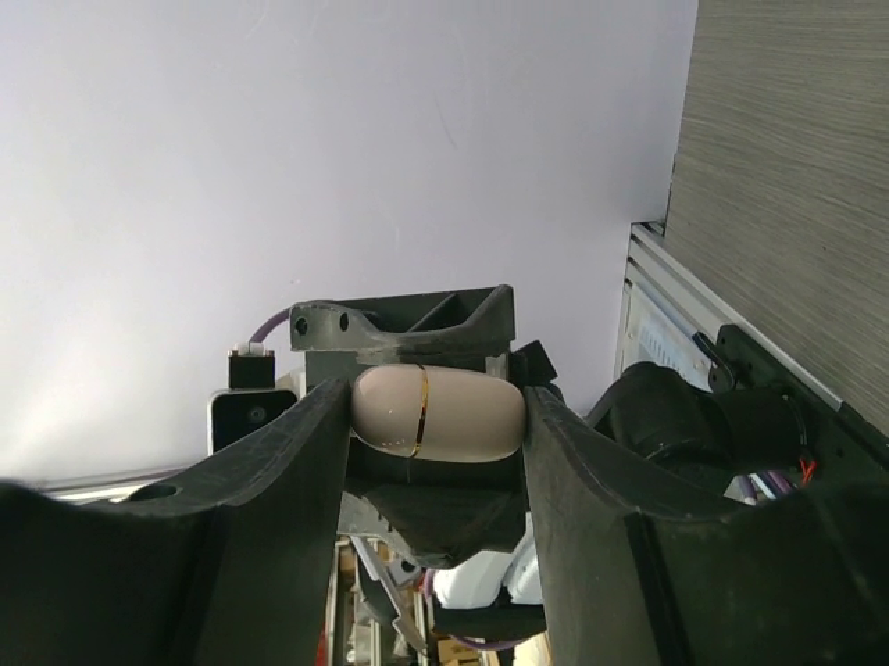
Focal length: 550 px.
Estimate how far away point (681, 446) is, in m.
0.343
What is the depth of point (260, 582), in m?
0.072
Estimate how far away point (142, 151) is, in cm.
54.3
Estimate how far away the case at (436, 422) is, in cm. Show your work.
True span ≈ 2.2 cm
Edges: (433, 461), (441, 368)
Span in the image = √((441 - 433)² + (461 - 368)²) = 93 px
Distance from the camera = focal length × true span / span in the image = 550 × 2.2 / 93 = 13.0 cm
